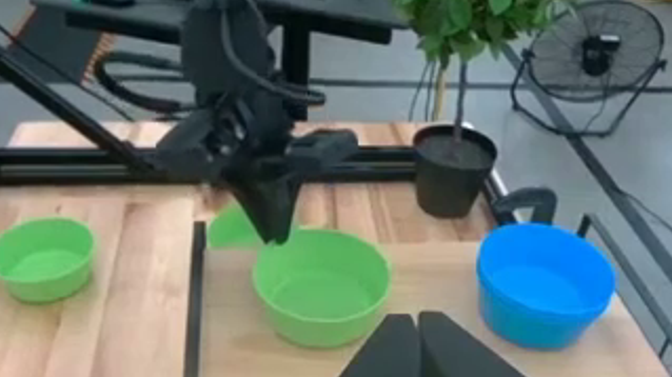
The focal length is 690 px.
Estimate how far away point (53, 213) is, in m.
0.909
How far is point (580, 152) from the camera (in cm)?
278.5
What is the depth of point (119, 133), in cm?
102.6
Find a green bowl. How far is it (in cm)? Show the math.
Location: (323, 274)
Opposite edges: (255, 288), (388, 288)
Apparent span = 388 - 255 = 133 px
Physical span ≈ 11.3 cm
Depth = focal length × physical span / apparent span = 690 × 11.3 / 133 = 58.6 cm
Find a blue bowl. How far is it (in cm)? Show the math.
Location: (542, 270)
Opposite edges: (481, 286), (614, 286)
Apparent span = 614 - 481 = 133 px
Physical span ≈ 11.3 cm
Depth = focal length × physical span / apparent span = 690 × 11.3 / 133 = 58.6 cm
